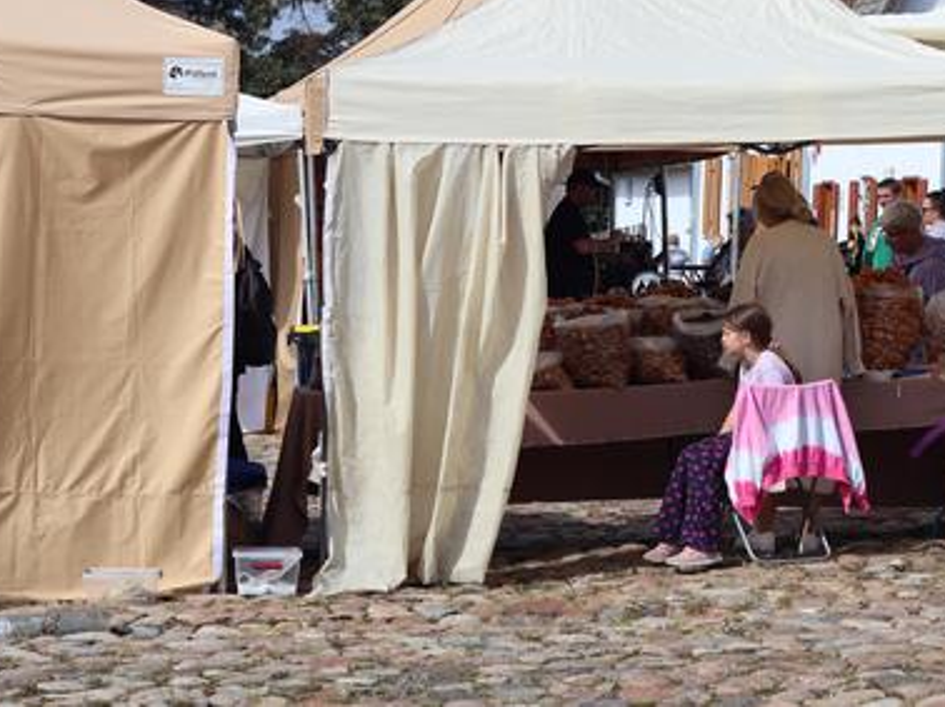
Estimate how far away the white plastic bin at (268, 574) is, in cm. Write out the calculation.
Edges: (233, 571), (301, 571)
True size ≈ 27.9 cm
Size in pixels = 301 − 233 = 68 px
Focal length ≈ 2510 px
Depth = focal length × true size / size in pixels = 2510 × 27.9 / 68 = 1029.8 cm
